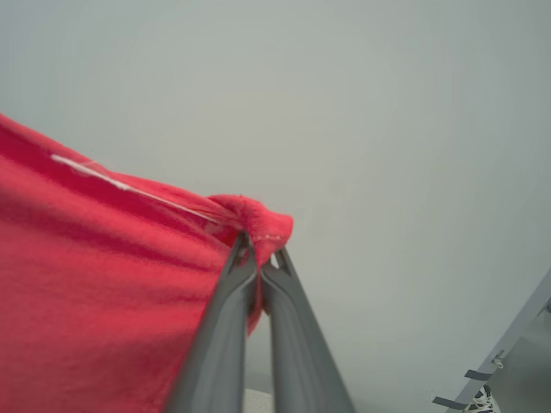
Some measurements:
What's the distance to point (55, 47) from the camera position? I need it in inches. 16.1 inches.
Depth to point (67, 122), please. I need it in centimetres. 45.1 centimetres.
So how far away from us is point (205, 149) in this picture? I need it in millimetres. 418 millimetres.
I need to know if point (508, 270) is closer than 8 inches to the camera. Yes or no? No.
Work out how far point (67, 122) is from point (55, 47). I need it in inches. 4.6 inches.
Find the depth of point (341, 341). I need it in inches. 19.3 inches.
